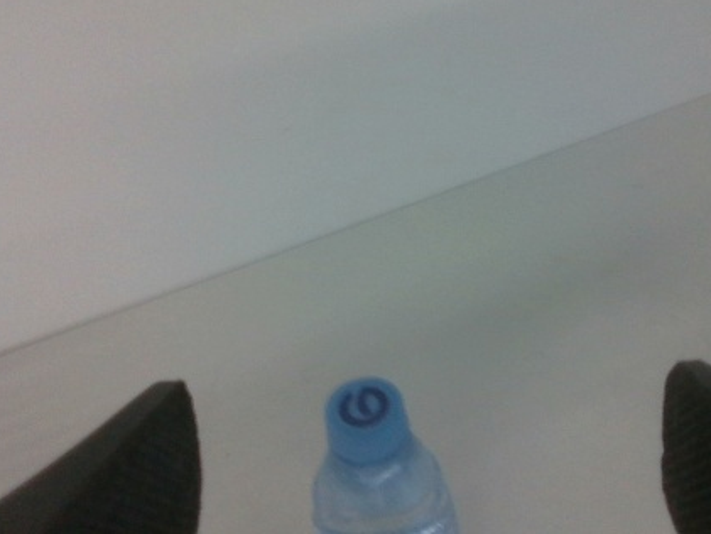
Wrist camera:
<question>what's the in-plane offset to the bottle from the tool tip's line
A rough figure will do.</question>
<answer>Slide 17 mm left and 127 mm down.</answer>
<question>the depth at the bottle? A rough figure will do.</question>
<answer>The depth is 286 mm.</answer>
